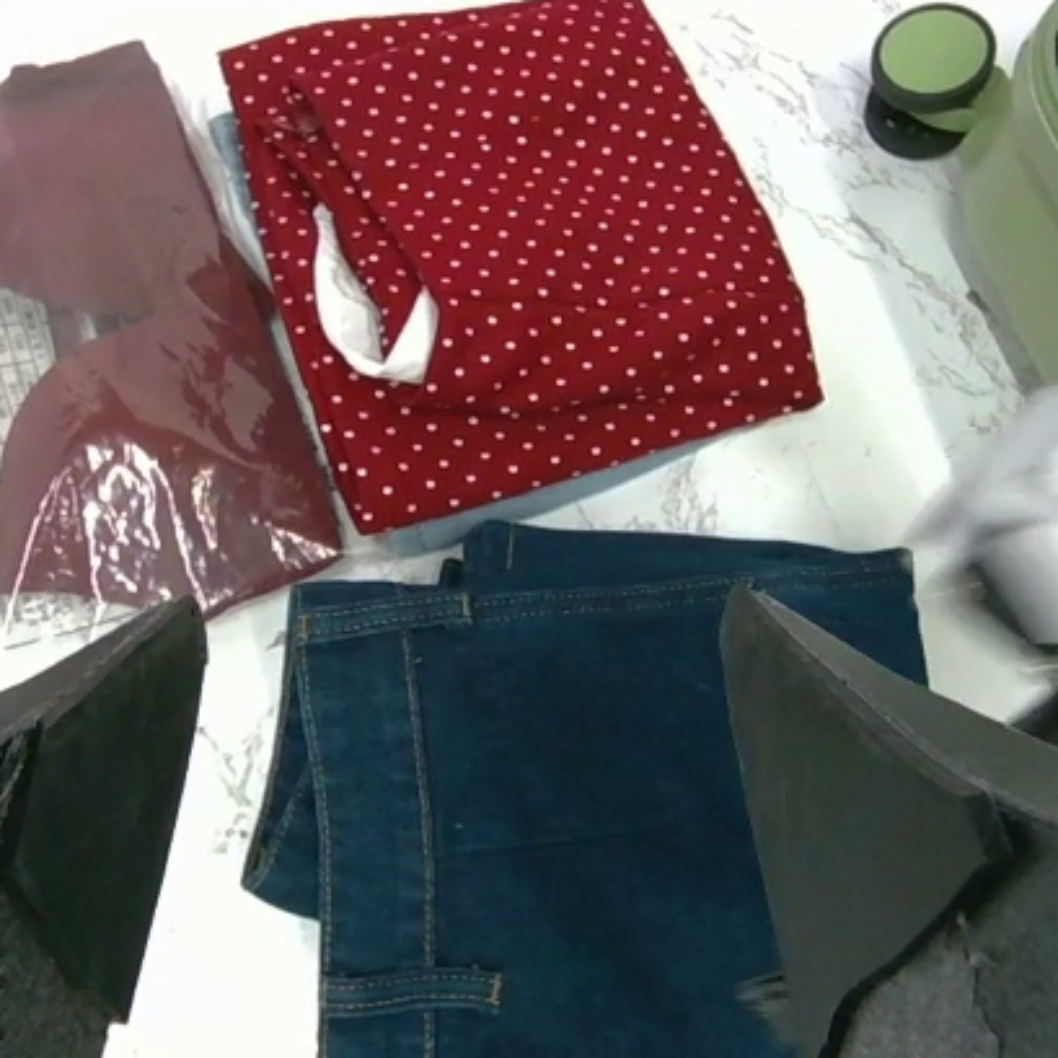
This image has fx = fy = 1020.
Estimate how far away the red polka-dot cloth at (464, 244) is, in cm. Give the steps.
Real size ~ 21.1 cm
Edges: (280, 299), (736, 163)
Size in the image = sqrt((736 - 280)**2 + (299 - 163)**2) = 476 px
Depth = focal length * real size / size in the image = 1020 * 21.1 / 476 = 45.2 cm
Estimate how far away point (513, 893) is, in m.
0.355
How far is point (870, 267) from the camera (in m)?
0.489
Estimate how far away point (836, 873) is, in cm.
10.4
